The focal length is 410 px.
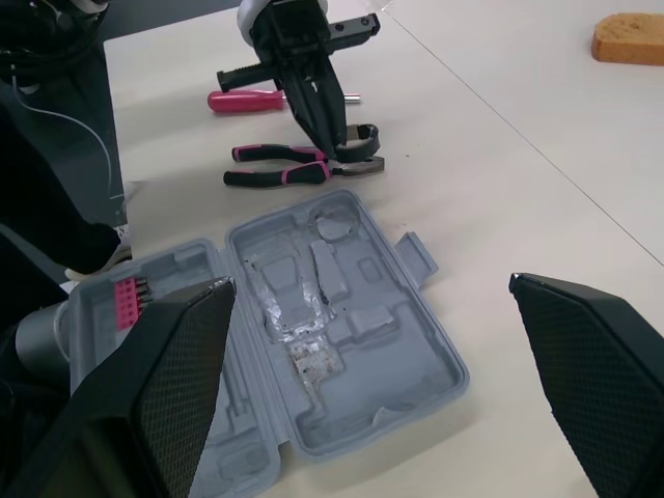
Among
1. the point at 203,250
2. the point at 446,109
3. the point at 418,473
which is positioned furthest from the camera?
the point at 446,109

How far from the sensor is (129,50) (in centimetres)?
58.4

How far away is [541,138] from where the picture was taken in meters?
0.41

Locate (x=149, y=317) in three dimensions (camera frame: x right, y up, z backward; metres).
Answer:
(-0.033, -0.012, -0.072)

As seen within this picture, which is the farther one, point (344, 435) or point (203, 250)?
point (203, 250)

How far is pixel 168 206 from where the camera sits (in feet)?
1.28

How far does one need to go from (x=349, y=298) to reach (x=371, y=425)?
94 mm

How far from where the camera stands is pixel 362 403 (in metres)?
0.26

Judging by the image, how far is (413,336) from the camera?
28.5 cm

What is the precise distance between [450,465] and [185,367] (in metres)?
0.22

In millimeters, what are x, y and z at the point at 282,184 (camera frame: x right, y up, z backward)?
(-51, 62, -389)

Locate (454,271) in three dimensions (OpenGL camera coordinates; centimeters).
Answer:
(9.4, -1.8, -32.3)

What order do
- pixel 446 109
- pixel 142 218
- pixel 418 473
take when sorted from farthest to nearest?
pixel 446 109
pixel 142 218
pixel 418 473

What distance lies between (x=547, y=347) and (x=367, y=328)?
20.7cm

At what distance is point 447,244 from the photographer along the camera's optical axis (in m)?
0.34

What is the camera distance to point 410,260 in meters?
0.32

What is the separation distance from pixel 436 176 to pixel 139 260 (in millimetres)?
274

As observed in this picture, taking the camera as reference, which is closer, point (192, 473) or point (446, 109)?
point (192, 473)

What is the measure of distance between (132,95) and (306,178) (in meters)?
0.29

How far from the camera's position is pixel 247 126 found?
0.46 meters

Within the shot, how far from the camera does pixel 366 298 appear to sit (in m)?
0.31

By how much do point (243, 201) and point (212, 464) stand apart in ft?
0.74
